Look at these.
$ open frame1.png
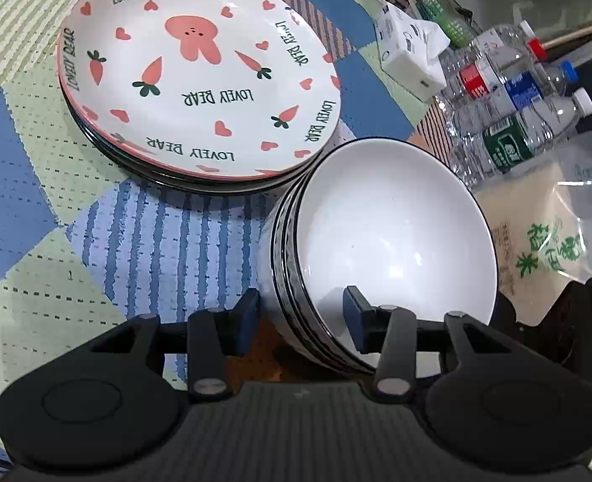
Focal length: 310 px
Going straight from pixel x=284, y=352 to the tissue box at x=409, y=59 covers 0.378 m.
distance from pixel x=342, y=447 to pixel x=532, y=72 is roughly 0.489 m
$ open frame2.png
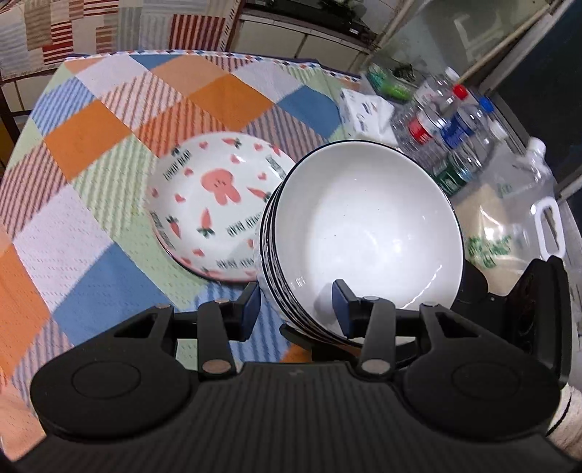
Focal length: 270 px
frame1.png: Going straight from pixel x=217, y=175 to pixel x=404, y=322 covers 0.111 m.
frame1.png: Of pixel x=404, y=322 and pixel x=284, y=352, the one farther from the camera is pixel x=284, y=352.
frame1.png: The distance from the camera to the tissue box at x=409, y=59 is 0.346 m.
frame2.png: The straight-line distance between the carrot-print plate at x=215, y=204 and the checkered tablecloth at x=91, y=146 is 0.233 m.
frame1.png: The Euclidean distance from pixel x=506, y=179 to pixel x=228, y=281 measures 0.368 m.
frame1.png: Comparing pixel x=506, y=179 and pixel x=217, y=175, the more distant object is pixel x=506, y=179.
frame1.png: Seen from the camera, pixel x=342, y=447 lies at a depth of 0.045 m.
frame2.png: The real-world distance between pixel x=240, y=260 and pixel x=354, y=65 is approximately 1.445 m.
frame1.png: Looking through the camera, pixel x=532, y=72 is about 0.297 m away.
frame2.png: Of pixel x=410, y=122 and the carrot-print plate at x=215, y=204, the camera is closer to the carrot-print plate at x=215, y=204.
